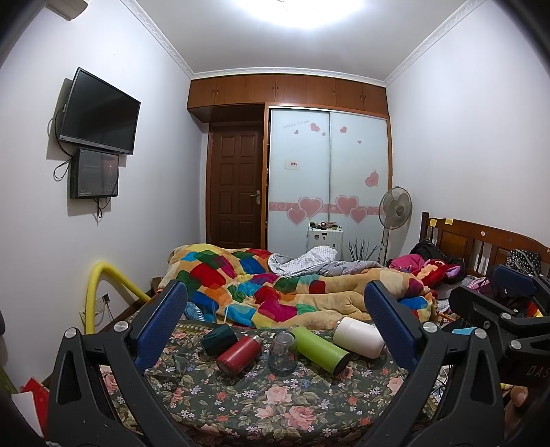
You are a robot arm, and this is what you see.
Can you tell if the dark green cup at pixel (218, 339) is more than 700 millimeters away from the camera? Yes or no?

no

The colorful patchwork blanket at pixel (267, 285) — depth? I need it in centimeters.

It's 100.3 centimeters away.

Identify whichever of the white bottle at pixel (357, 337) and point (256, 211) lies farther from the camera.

Point (256, 211), by depth.

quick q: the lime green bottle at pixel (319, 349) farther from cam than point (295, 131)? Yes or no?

no

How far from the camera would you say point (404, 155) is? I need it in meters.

It's about 2.003 meters away.

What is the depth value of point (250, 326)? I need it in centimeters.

About 75.4 centimeters from the camera.

